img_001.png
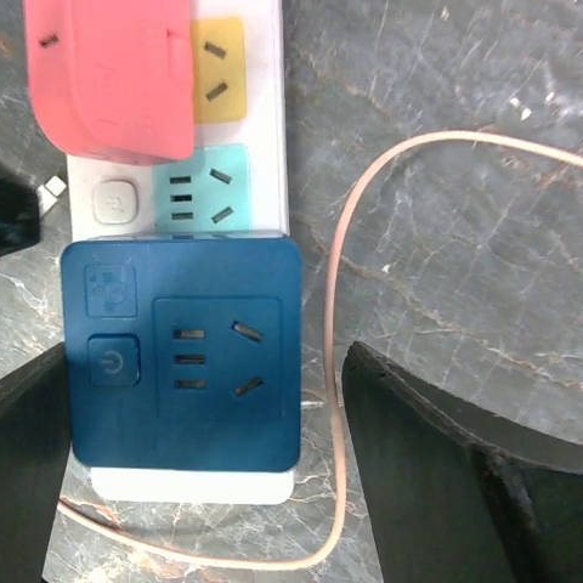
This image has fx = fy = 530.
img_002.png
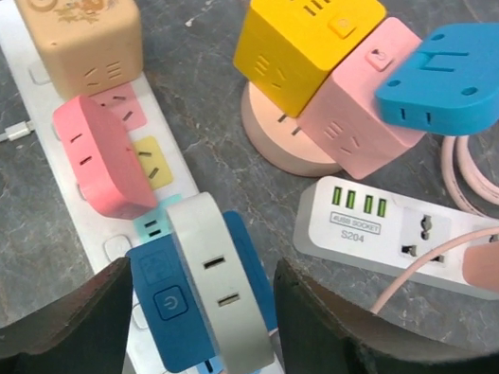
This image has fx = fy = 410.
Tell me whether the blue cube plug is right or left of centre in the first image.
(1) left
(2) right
1
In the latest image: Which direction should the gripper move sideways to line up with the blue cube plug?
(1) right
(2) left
1
